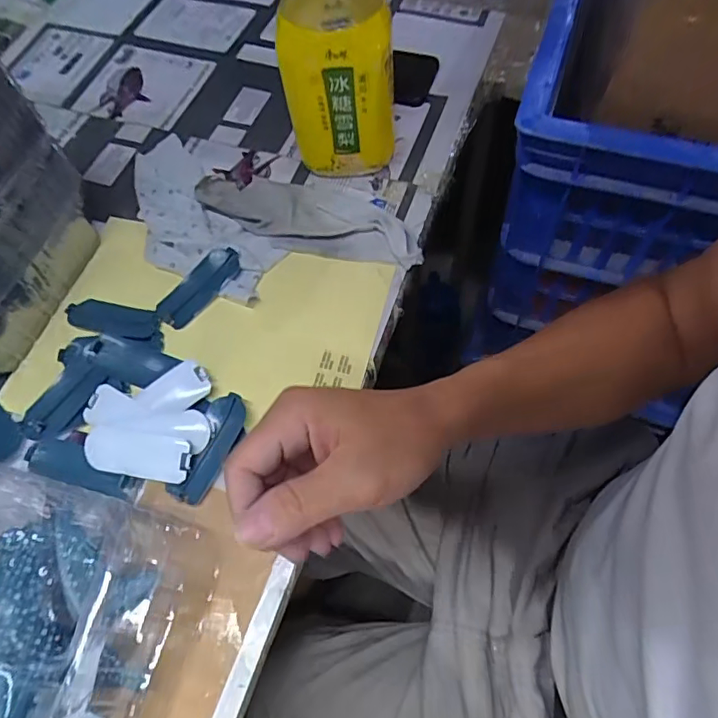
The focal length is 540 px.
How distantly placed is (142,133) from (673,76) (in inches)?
19.99

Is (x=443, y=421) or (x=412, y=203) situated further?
(x=412, y=203)

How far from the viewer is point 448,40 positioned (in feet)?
2.043

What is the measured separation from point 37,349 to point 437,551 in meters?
0.415

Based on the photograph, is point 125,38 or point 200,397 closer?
point 200,397

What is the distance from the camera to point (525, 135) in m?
0.424

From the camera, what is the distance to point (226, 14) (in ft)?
2.189

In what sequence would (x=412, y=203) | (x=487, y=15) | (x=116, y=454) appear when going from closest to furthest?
(x=116, y=454), (x=412, y=203), (x=487, y=15)

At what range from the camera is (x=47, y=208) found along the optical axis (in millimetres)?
434

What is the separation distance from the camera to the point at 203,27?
2.115 feet

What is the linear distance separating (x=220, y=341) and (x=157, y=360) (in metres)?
0.053

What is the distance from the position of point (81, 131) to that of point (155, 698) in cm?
55.6

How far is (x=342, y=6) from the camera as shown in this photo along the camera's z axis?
1.610 feet

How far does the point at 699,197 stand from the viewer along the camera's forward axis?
41.9 centimetres

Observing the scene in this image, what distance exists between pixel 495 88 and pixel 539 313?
10.35 inches

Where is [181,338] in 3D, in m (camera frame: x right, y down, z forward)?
(-0.150, -0.017, 0.453)

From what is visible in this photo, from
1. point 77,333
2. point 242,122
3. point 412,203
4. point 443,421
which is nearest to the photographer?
point 443,421

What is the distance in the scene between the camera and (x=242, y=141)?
568 millimetres

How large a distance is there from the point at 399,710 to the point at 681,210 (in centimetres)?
50.2

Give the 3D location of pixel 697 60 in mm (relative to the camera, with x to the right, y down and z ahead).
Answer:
(253, -223, 402)

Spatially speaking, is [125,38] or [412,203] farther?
[125,38]

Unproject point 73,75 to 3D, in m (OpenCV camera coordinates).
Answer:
(-0.333, -0.332, 0.629)

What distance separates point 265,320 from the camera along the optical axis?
473 millimetres
